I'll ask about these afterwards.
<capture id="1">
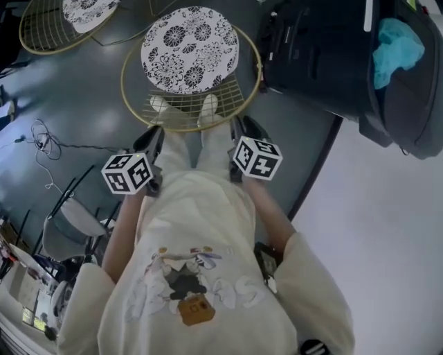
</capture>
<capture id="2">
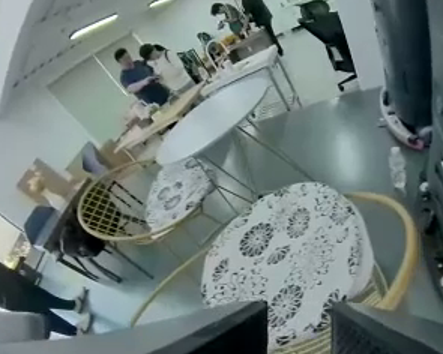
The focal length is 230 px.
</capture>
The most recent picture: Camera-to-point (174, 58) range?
3093mm.
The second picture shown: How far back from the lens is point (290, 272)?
448mm.
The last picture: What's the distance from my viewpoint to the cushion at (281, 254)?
502mm.
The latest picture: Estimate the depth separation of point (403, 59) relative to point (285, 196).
98mm.
